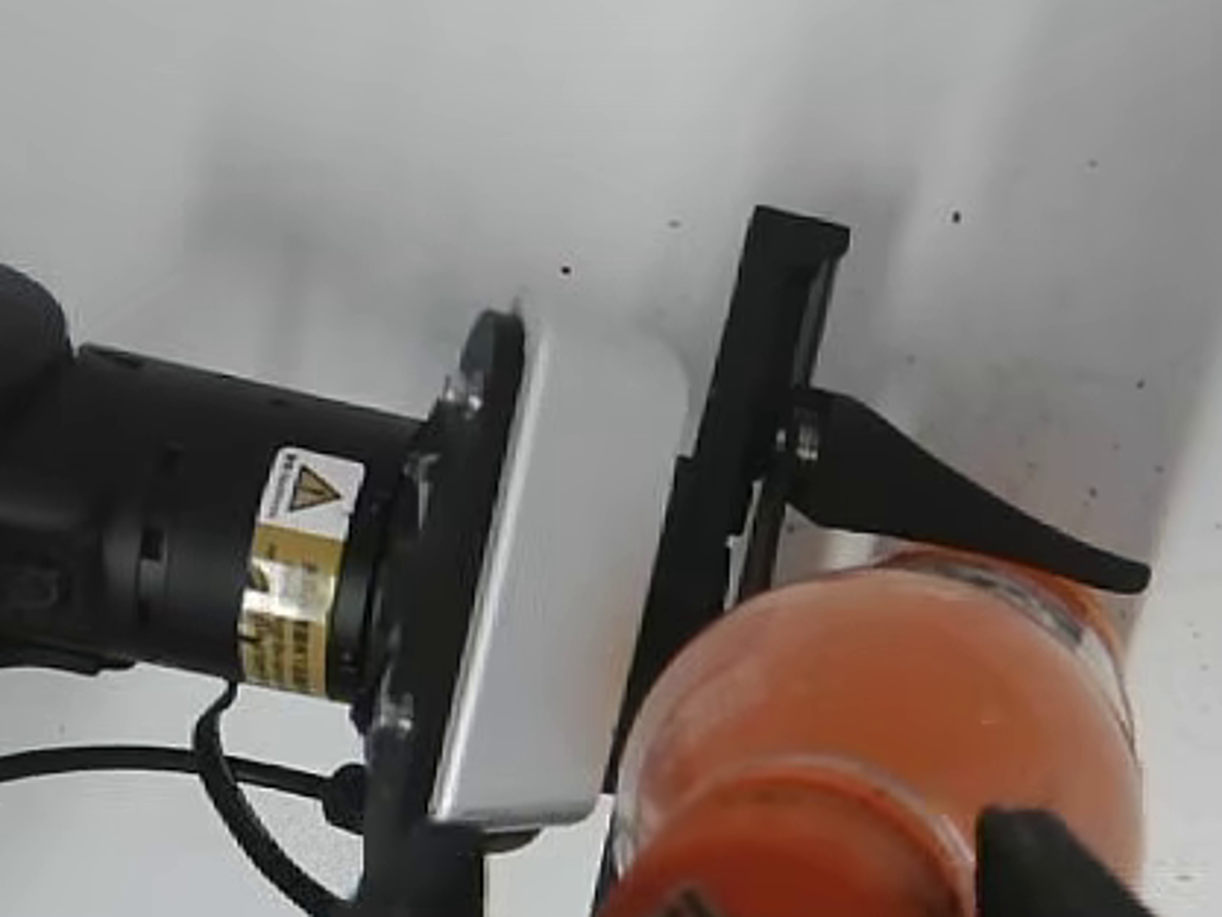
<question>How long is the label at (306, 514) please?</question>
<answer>~4.1 cm</answer>
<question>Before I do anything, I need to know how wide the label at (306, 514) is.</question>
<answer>~1.4 cm</answer>
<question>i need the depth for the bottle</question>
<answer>~12.4 cm</answer>
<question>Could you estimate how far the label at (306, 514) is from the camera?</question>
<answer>~24.2 cm</answer>
